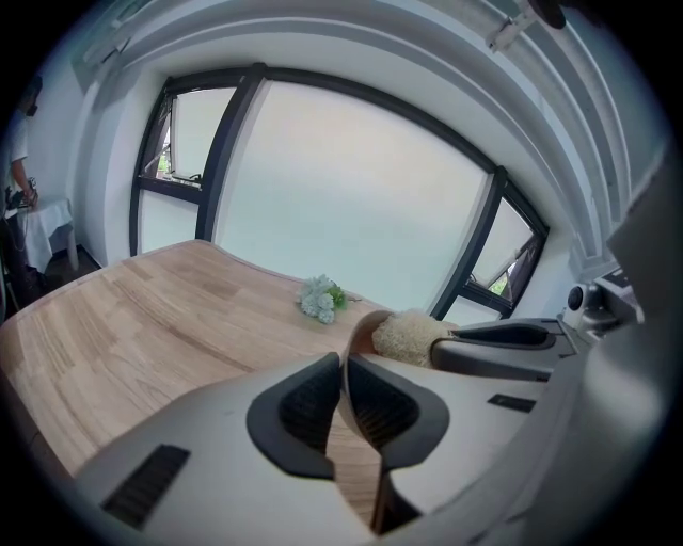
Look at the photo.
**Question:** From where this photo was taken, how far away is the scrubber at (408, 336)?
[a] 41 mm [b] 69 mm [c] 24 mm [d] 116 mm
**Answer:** d

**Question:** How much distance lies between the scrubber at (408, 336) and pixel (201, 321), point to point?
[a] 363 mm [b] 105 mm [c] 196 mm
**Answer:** a

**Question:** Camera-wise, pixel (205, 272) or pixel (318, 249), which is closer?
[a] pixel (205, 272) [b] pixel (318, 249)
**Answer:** a

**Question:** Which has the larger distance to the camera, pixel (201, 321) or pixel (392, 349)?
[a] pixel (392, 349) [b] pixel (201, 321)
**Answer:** b

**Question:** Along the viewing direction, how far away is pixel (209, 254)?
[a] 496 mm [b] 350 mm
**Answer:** a

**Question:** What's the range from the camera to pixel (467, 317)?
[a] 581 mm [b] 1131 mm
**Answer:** b

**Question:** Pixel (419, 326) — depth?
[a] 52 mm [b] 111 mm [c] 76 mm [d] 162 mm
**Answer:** b

